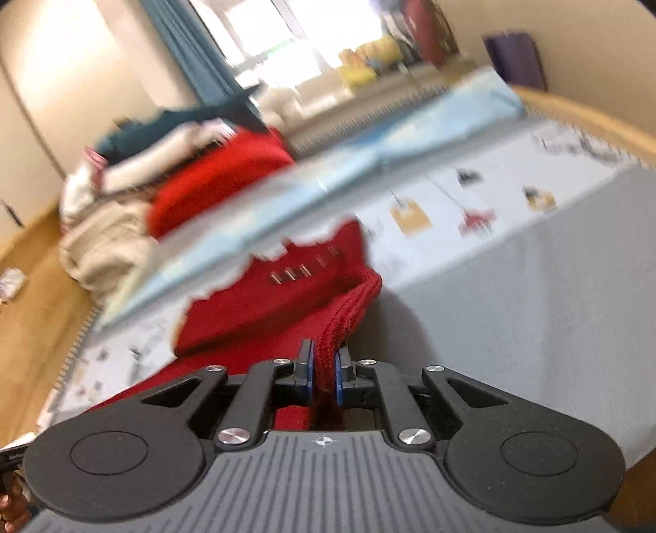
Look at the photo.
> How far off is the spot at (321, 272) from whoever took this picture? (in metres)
0.54 metres
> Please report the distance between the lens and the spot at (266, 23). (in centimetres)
160 centimetres
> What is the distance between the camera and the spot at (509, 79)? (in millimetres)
920 millimetres
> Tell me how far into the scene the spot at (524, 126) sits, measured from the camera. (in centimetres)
63 centimetres
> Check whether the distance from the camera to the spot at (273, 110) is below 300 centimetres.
yes
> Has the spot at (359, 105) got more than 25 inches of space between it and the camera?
yes
